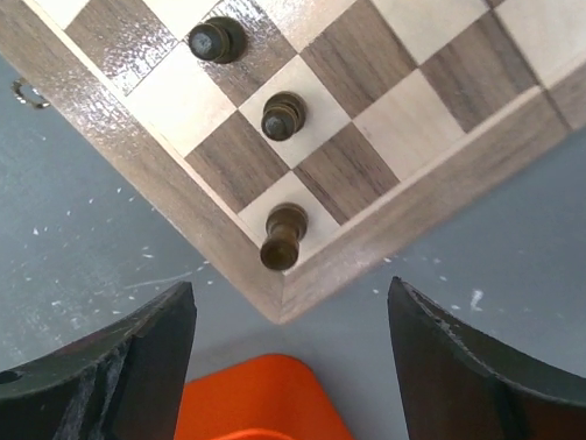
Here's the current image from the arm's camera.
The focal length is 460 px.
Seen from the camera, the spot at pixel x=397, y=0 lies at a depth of 15 centimeters.
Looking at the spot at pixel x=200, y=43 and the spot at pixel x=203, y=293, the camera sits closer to the spot at pixel x=200, y=43.
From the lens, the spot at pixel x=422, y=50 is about 16 centimeters away.
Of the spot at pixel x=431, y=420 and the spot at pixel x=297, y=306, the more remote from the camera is the spot at pixel x=297, y=306.
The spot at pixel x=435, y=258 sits 21 centimeters from the camera.
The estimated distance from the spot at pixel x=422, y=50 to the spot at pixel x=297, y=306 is 12 centimeters.
